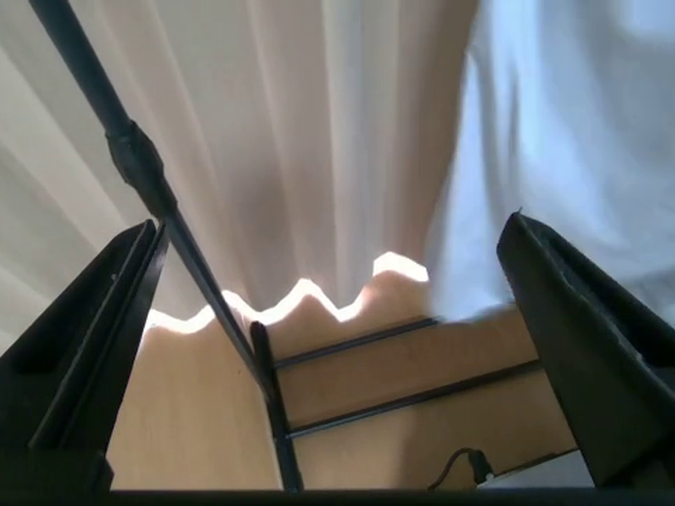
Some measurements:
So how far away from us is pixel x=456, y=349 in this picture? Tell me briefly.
That's 1.095m.
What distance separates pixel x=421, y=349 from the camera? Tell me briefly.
It's about 1.098m away.
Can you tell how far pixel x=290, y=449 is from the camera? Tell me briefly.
Depth: 0.977m.
